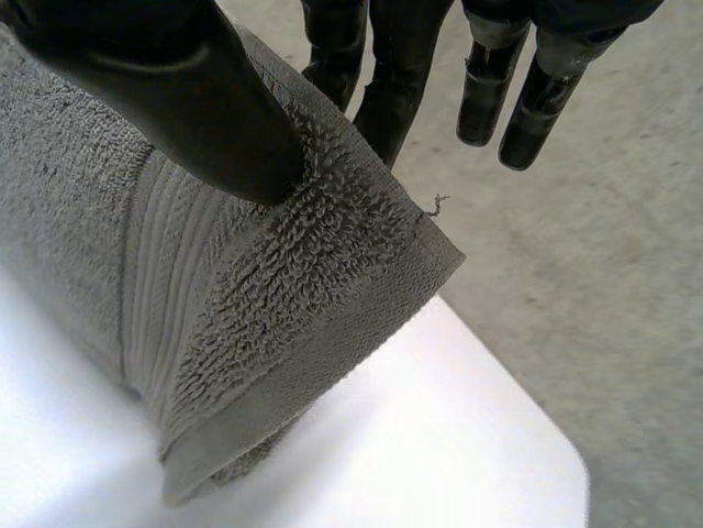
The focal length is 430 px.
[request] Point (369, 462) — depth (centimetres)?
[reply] About 44cm from the camera.
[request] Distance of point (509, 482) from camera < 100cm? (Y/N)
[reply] Y
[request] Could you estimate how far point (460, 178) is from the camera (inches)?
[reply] Somewhere near 28in.
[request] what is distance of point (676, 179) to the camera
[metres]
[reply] Depth: 0.56m.
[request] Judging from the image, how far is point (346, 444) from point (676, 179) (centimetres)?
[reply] They're about 53cm apart.
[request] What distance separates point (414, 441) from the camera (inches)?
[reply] The camera is 19in from point (414, 441).
